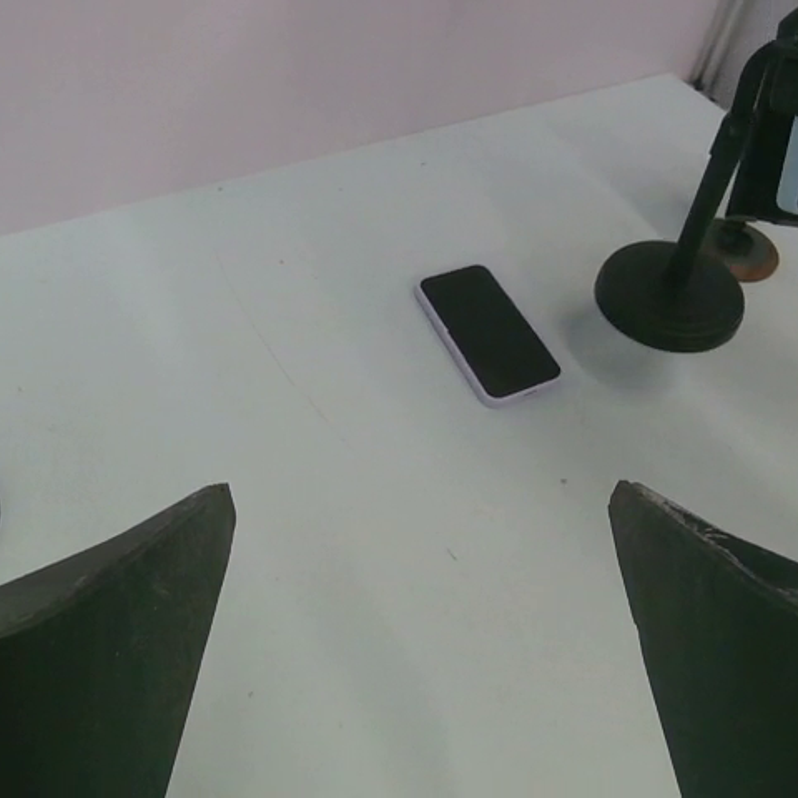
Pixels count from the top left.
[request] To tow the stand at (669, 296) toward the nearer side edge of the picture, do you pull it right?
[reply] Yes
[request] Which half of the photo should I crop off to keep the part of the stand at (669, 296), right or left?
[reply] Left
